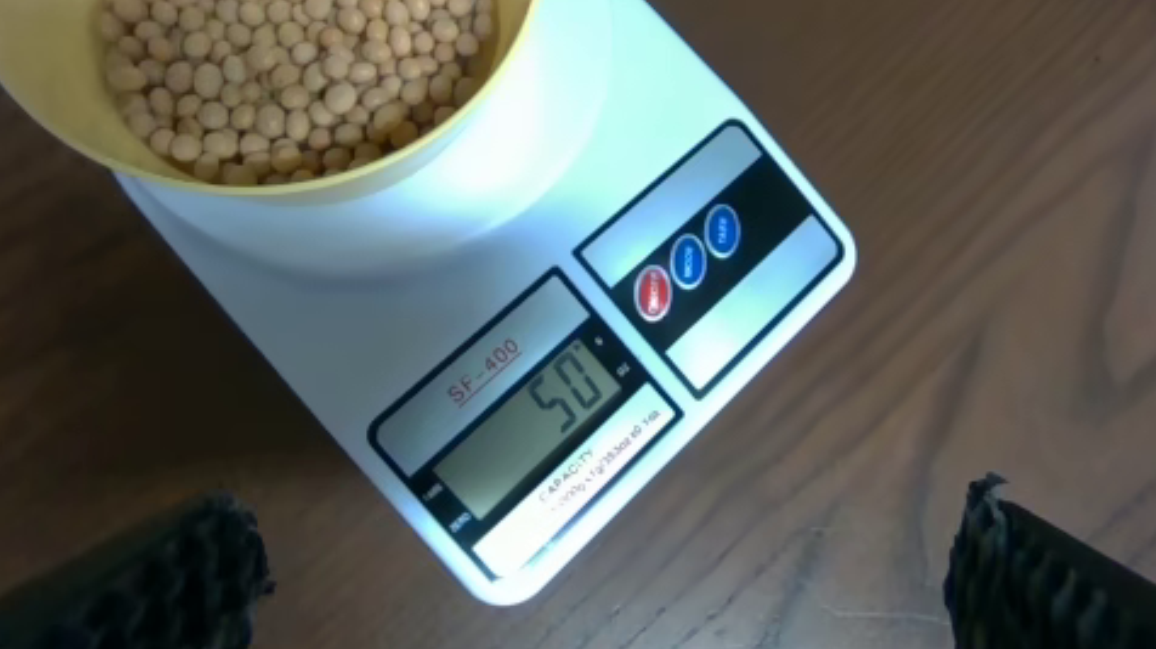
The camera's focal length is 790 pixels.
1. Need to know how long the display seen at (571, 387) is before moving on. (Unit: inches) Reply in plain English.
Measured along its longest side, the display seen at (571, 387) is about 2.0 inches.
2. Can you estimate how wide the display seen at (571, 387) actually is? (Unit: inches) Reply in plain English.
The display seen at (571, 387) is roughly 0.7 inches across.
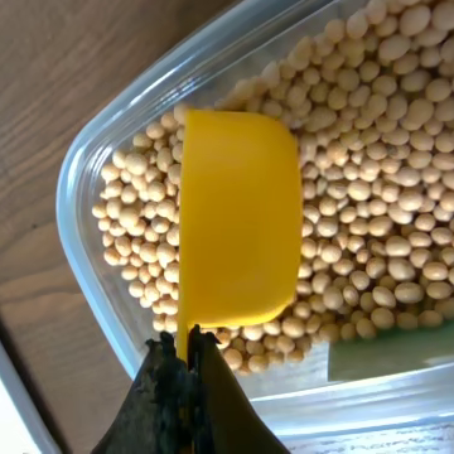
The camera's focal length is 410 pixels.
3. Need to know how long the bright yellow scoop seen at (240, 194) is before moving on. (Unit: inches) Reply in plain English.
Measured along its longest side, the bright yellow scoop seen at (240, 194) is about 2.2 inches.
